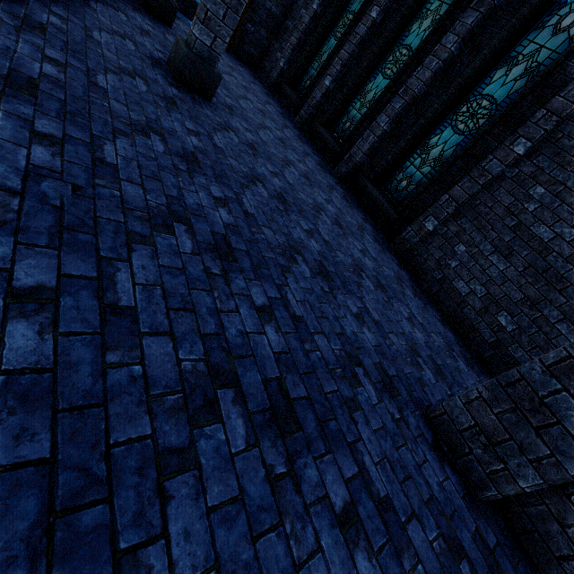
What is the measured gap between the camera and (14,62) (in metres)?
2.51

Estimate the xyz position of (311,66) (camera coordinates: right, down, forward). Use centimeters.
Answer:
(89, -792, 1032)

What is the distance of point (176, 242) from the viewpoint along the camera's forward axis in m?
2.32

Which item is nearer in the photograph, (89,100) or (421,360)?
(89,100)

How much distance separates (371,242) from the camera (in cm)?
614

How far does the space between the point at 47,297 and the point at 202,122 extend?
3941mm

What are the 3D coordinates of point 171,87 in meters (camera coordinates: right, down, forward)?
(-1.84, -3.19, 4.59)

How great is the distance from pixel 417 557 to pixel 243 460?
137cm

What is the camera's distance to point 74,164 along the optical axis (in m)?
2.18

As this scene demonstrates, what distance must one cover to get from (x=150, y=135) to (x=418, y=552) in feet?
14.2

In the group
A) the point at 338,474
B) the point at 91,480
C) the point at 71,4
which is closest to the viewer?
the point at 91,480

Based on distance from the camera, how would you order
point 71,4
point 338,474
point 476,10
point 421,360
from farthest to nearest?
point 476,10
point 71,4
point 421,360
point 338,474

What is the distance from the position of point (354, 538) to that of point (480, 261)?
5.54 meters

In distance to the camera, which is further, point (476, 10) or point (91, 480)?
point (476, 10)

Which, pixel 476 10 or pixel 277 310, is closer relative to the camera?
pixel 277 310

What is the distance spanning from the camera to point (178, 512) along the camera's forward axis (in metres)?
1.24

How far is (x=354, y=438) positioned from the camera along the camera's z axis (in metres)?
2.17

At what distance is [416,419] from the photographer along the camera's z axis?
2.85 meters

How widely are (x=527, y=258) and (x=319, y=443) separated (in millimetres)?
5360

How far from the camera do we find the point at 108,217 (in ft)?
6.71

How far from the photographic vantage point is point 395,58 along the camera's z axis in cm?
793

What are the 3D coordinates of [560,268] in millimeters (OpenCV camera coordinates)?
(4542, -306, 4773)

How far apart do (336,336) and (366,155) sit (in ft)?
21.8
